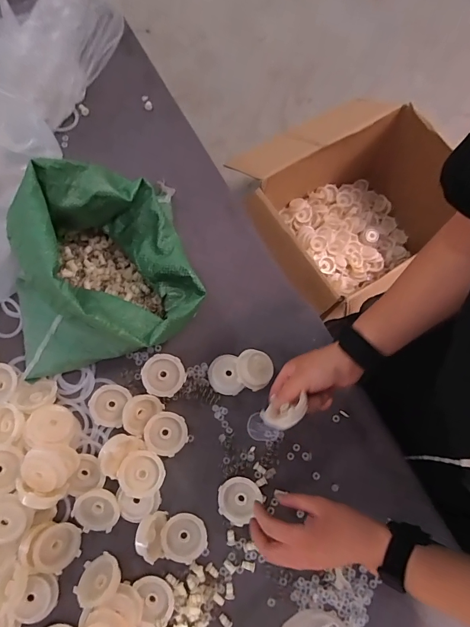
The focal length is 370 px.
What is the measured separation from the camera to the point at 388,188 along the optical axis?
52.71 inches

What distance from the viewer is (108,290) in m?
0.50

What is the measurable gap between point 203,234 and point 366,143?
2.734ft

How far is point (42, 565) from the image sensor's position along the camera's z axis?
1.298ft

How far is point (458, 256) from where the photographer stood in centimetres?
35.4

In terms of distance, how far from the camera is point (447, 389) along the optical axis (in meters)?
0.50

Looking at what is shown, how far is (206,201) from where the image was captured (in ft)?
1.92

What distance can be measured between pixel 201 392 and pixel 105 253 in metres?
0.24

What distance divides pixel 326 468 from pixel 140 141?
0.57 m

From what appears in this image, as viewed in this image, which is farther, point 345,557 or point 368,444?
point 368,444

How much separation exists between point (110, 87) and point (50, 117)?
11.8 centimetres

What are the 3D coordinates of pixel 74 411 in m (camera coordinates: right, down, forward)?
(-0.210, 0.130, 0.471)

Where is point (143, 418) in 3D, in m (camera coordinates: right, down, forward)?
(-0.120, 0.137, 0.470)

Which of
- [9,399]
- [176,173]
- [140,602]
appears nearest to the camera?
[140,602]

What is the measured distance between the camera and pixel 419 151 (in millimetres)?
1170

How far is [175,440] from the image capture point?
0.47 meters

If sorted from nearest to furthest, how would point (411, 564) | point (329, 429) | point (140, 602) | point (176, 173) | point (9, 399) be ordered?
point (411, 564), point (140, 602), point (9, 399), point (329, 429), point (176, 173)

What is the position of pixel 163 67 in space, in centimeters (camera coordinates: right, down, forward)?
(-32.3, -108.3, 177.4)

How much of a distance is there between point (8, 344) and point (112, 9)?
0.50 m

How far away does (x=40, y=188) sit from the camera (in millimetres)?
396

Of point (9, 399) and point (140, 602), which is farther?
point (9, 399)

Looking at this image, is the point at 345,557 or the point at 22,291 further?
the point at 22,291
